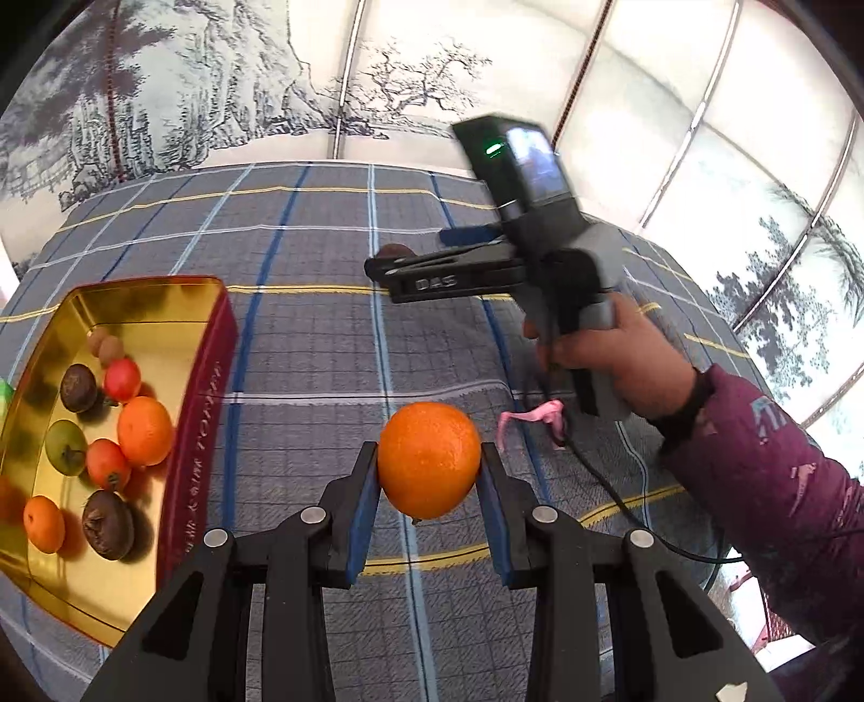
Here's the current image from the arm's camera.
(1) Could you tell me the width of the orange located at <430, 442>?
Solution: 3.3 centimeters
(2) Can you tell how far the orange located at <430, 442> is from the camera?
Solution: 9.9 centimeters
